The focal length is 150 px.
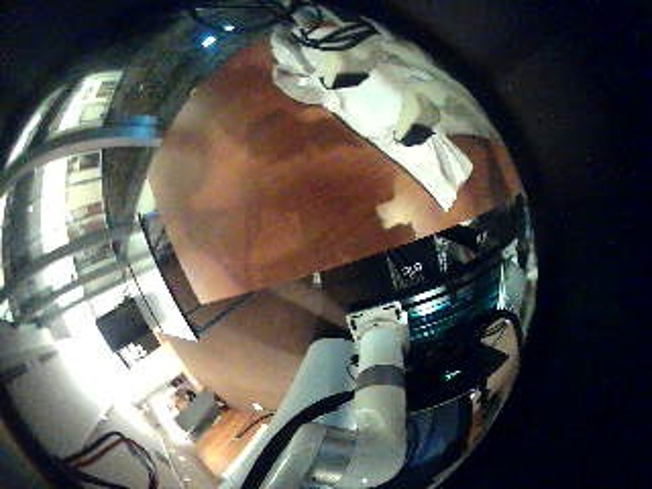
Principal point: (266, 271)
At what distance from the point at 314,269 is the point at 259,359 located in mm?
2016

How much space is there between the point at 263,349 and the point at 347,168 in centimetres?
192.1

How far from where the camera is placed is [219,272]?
1.410ft

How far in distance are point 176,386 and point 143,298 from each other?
24.843ft

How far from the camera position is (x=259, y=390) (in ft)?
7.741

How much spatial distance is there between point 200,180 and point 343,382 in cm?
115.5

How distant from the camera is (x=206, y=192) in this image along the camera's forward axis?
0.350 metres

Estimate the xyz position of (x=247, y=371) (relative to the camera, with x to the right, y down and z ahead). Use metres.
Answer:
(-0.297, 1.684, 2.249)

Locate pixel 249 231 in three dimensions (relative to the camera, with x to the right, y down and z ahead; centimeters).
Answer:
(-3.5, -8.8, 32.8)

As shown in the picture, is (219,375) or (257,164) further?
(219,375)

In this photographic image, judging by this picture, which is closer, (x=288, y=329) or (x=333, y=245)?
(x=333, y=245)

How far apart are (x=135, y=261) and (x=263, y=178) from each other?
123.5 cm

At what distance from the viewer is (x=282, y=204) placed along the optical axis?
0.885ft

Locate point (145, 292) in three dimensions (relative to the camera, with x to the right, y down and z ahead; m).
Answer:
(-0.991, 0.177, 1.055)

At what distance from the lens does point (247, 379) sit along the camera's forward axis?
2401mm

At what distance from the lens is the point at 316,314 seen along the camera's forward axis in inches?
46.31

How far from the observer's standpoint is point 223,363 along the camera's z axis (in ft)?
8.642

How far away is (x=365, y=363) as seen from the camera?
8.85 inches

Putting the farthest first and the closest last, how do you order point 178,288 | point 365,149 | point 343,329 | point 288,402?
point 178,288 → point 343,329 → point 288,402 → point 365,149

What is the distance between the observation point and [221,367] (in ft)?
9.151

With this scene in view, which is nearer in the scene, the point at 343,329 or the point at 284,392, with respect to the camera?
the point at 343,329

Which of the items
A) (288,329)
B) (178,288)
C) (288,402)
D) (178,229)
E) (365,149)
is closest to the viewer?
(365,149)

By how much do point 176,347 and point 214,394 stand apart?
2.279m
